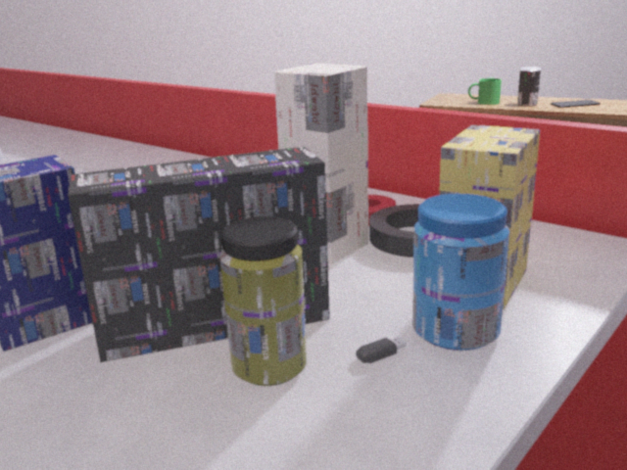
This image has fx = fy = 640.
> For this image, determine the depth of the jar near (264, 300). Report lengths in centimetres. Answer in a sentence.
The jar near (264, 300) sits 47.1 centimeters from the camera.
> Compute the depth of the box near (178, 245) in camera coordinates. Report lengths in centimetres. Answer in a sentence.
Along the camera's viewing axis, the box near (178, 245) is 52.9 centimeters out.
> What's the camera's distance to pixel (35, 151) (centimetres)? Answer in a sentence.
The distance between the lens and pixel (35, 151) is 127.7 centimeters.
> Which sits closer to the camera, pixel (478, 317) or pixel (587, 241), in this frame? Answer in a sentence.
Comparing how far pixel (478, 317) and pixel (587, 241) are from the camera, the nearer is pixel (478, 317).
